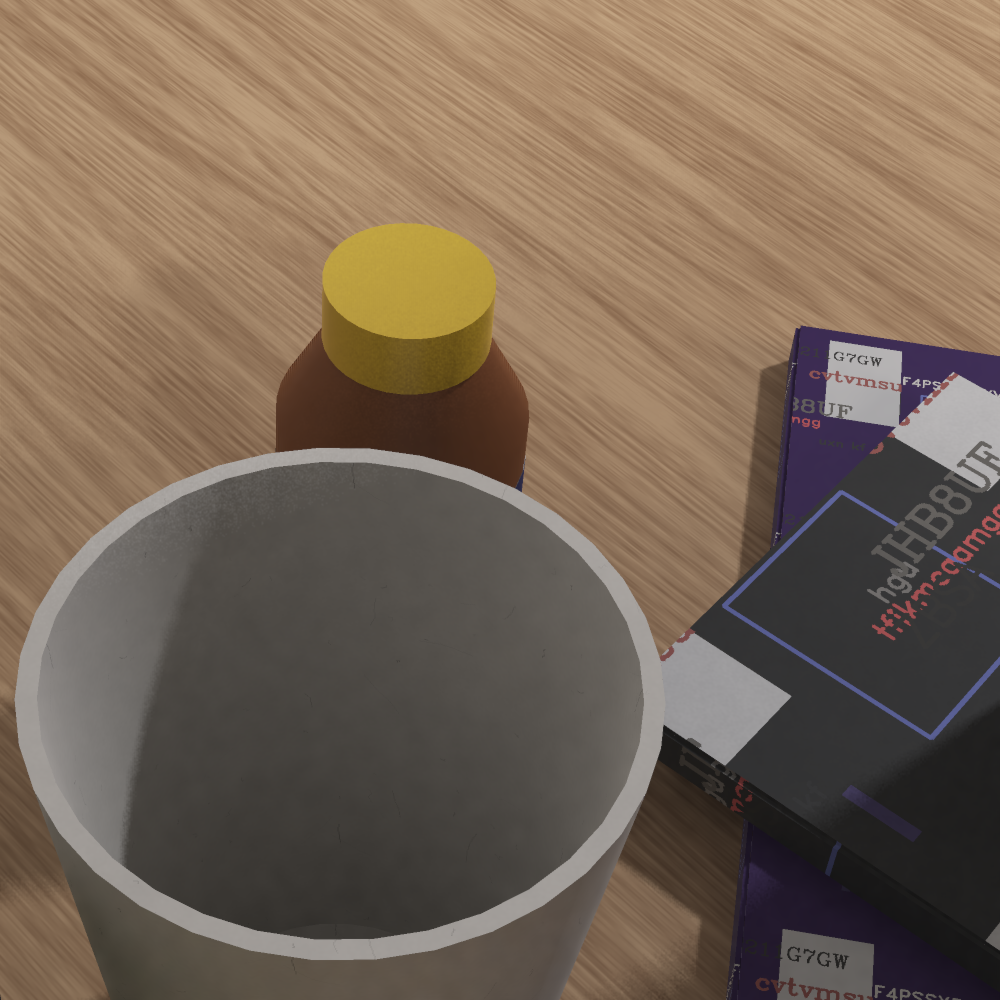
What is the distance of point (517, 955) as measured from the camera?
11.82 inches

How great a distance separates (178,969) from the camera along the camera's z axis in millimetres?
297

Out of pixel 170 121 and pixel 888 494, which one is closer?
pixel 888 494

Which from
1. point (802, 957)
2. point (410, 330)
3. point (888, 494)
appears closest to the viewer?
point (410, 330)

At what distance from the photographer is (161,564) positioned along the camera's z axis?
0.340 m

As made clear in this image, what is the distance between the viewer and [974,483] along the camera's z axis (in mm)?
477

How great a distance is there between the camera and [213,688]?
363 mm

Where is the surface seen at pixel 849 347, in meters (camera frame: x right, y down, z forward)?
(0.080, -0.035, 0.517)

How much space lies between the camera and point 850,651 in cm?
44.3

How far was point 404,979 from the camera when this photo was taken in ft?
0.954

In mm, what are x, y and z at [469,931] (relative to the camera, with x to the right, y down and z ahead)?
(-4, 55, 288)

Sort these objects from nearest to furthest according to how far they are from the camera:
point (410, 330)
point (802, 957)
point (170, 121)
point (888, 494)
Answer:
1. point (410, 330)
2. point (802, 957)
3. point (888, 494)
4. point (170, 121)

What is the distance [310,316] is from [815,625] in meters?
0.151

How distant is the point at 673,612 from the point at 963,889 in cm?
9.5

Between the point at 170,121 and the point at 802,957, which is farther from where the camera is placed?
the point at 170,121

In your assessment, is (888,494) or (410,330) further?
(888,494)

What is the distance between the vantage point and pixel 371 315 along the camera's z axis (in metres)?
0.381

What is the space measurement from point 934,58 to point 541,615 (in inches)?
12.76

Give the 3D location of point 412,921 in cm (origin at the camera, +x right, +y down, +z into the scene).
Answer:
(-1.6, 7.6, 40.7)

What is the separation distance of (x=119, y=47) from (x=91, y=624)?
0.301 metres

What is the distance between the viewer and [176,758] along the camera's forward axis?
0.365 m

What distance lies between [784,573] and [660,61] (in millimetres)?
202

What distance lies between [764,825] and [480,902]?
6.2 centimetres
